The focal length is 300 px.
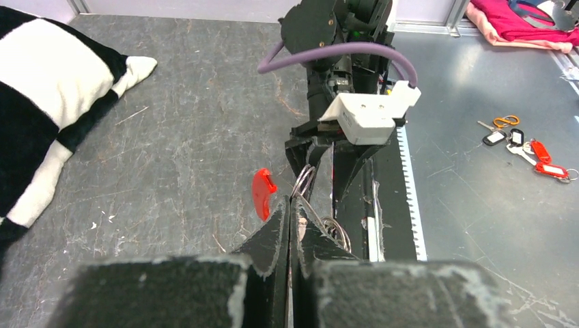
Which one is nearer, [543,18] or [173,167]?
[173,167]

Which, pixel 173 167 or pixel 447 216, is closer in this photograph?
pixel 447 216

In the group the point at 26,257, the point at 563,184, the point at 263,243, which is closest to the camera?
the point at 263,243

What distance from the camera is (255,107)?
58.5 centimetres

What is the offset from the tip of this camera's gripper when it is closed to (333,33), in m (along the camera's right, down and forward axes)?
(0.038, -0.140, 0.122)

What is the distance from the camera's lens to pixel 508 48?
710 mm

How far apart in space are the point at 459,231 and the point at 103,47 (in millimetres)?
693

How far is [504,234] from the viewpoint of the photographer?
42.6 cm

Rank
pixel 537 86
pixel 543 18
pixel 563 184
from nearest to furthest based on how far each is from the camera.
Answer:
pixel 563 184, pixel 537 86, pixel 543 18

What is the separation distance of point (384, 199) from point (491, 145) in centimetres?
24.1

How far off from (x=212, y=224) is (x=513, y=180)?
488 mm

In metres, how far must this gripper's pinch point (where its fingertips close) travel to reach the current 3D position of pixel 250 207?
0.314

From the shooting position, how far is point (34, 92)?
0.435m

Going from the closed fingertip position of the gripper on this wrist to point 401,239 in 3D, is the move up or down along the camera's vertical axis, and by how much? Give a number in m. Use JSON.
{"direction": "down", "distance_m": 0.087}

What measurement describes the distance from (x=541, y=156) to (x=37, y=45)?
846 mm

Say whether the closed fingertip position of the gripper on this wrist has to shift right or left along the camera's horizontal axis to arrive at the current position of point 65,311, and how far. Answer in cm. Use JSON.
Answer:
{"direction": "left", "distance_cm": 2.2}

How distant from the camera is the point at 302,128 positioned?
1.200ft

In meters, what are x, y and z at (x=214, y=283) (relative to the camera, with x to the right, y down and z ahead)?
(-0.009, 0.013, 0.032)

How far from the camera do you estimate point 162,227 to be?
1.417 feet

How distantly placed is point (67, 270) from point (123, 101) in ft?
1.108

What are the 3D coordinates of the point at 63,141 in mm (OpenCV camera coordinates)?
(-384, -40, 485)

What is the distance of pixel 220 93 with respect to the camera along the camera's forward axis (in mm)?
609

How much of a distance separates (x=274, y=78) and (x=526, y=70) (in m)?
0.566

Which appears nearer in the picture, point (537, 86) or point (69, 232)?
point (69, 232)

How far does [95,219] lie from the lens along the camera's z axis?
1.433ft

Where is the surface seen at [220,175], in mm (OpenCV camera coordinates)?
(-122, 17, 487)

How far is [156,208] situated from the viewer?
1.474 ft
